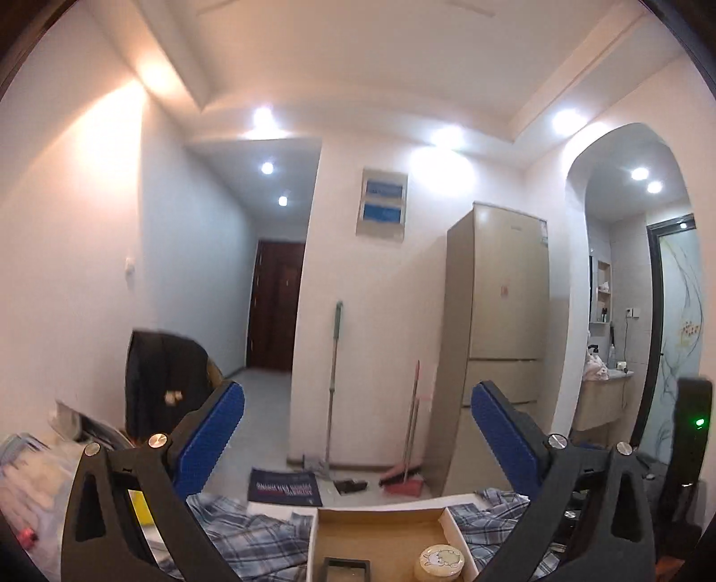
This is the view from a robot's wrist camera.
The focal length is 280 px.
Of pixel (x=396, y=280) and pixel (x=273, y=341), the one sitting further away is pixel (x=273, y=341).
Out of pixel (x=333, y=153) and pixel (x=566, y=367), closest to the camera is pixel (x=566, y=367).
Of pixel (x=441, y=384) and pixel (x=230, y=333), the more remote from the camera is pixel (x=230, y=333).
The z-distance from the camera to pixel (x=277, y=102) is 4.8 ft.
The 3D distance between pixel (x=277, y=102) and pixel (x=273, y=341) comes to 11.5 ft.
